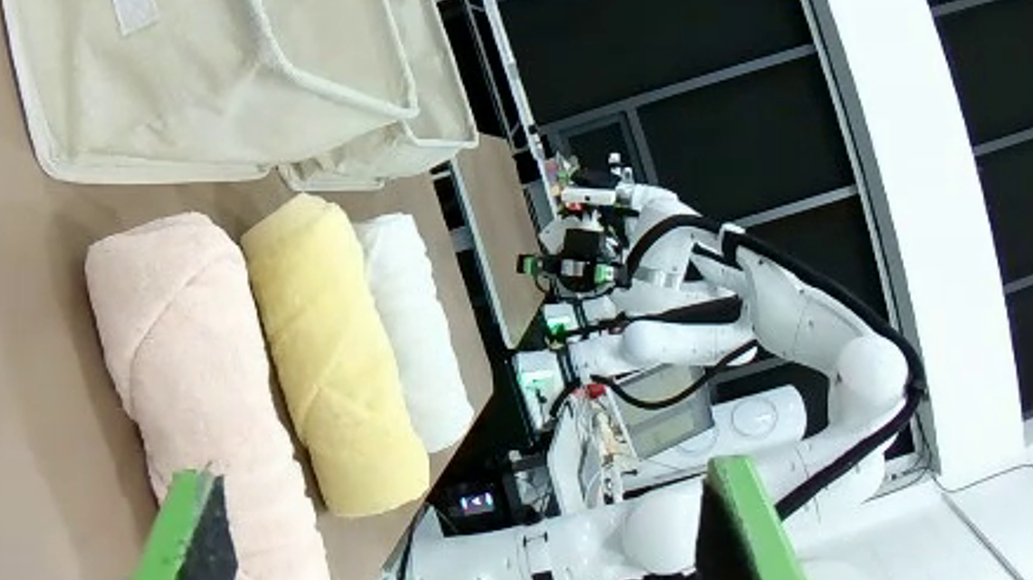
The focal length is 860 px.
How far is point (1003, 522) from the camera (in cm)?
314.5
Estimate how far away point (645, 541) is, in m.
0.98
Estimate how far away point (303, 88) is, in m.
0.41
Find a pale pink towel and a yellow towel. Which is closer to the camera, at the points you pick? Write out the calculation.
Pale pink towel: pixel (168, 291), depth ~ 37.4 cm
Yellow towel: pixel (326, 338), depth ~ 56.1 cm
Compare the depths: 37.4 < 56.1
Closer to the camera: pale pink towel
